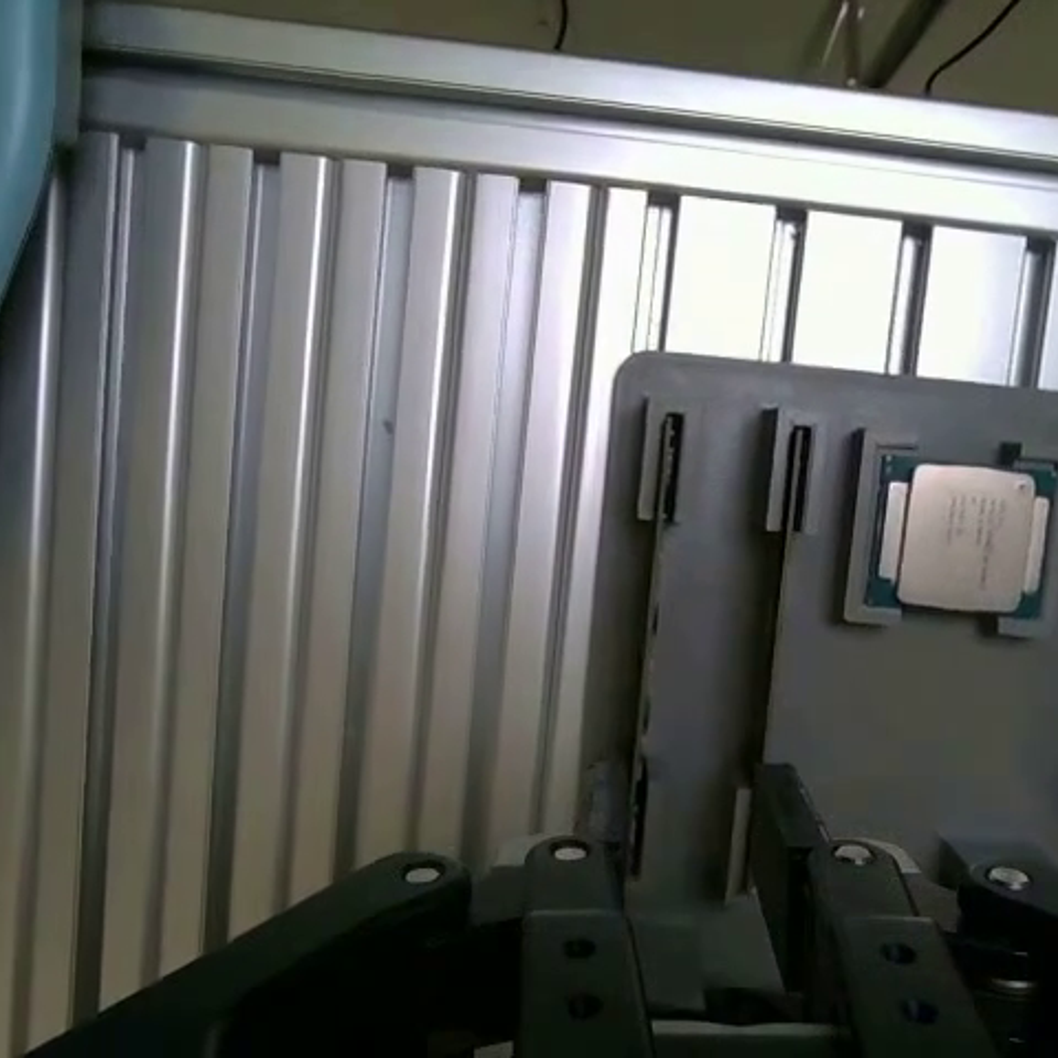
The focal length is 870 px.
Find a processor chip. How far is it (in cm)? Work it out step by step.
Location: (966, 534)
Edge pixels: (964, 611), (978, 469)
Apparent size = √((978 - 964)² + (611 - 469)²) = 143 px
Real size ≈ 4.2 cm
Distance = focal length · real size / apparent size = 870 · 4.2 / 143 = 25.6 cm
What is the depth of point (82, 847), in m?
0.274
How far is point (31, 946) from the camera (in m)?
0.275
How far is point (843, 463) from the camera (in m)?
0.265
